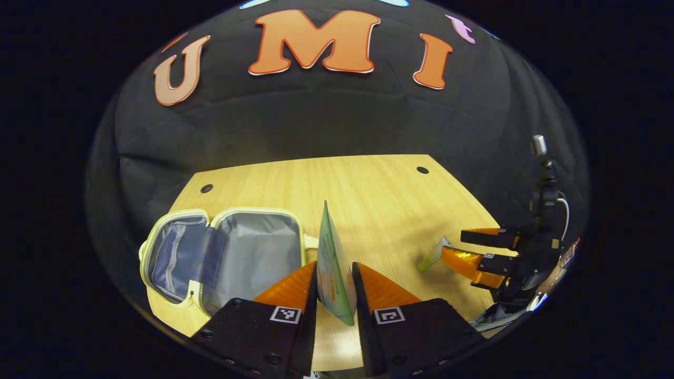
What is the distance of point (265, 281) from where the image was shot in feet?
0.95

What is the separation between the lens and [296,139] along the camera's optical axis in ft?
1.90

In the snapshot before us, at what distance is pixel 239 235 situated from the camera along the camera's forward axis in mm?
377

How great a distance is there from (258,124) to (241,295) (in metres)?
0.58

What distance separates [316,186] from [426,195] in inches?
14.89

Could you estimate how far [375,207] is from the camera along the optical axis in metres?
0.48

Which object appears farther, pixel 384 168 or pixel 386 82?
pixel 384 168

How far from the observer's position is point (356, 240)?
38.6cm

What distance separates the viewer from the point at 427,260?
284 millimetres

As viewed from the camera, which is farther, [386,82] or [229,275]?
[386,82]

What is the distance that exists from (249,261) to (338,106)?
0.58 metres

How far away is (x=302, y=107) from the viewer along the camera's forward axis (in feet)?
1.57

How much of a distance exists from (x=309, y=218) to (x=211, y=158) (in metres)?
0.53

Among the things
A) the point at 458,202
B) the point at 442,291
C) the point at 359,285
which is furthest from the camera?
the point at 458,202

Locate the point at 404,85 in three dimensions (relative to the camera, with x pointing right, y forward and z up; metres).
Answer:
(0.242, 0.448, 0.434)

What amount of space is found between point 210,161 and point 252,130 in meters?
0.27

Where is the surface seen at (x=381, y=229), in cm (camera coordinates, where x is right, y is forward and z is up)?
(11.7, 41.2, -10.7)

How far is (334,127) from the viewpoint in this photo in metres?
0.56

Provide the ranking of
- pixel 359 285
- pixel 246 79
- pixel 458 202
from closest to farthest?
pixel 359 285 < pixel 246 79 < pixel 458 202

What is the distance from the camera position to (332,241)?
102 mm

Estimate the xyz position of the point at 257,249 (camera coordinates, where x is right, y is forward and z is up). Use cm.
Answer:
(-18.8, 35.2, -15.5)

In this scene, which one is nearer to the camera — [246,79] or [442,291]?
[442,291]

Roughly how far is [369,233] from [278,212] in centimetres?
23.0
